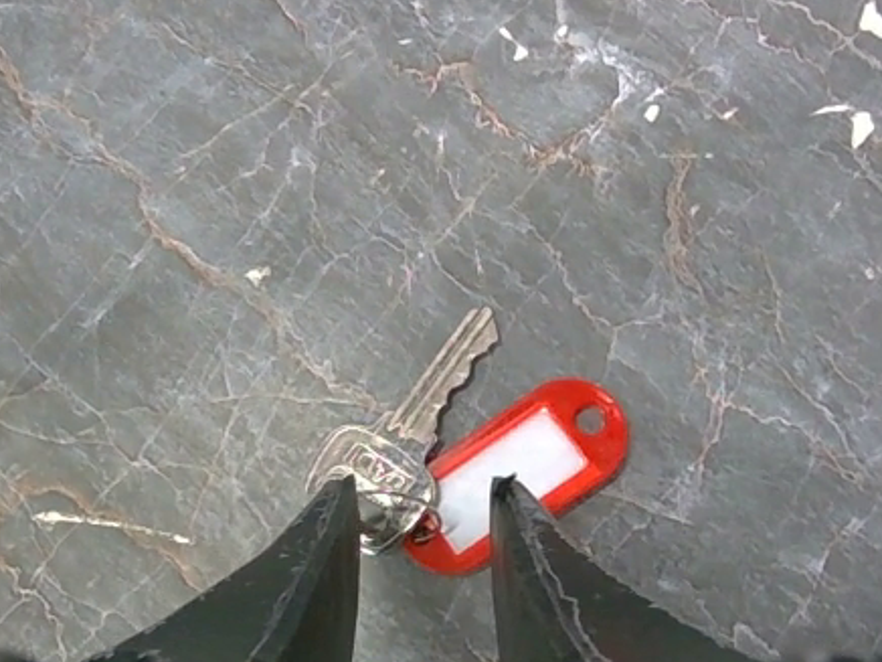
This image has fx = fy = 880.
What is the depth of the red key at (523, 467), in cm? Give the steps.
Actual span: about 4.9 cm
Opposite edges: (406, 546), (618, 405)
Span in the image = sqrt((618 - 406)^2 + (546 - 405)^2) = 255 px
Depth = focal length * actual span / span in the image = 880 * 4.9 / 255 = 16.9 cm
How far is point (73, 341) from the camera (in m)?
0.18
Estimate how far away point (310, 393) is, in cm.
17.7
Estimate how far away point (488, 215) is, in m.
0.18
